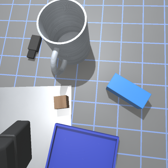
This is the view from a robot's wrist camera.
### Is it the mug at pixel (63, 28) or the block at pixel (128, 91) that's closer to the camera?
the block

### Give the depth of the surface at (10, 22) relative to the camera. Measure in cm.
32.6 centimeters

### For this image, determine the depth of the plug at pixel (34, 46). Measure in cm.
29.4 centimeters

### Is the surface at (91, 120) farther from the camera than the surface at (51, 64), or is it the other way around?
the surface at (91, 120)

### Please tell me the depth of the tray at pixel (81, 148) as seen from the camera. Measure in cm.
25.3 centimeters

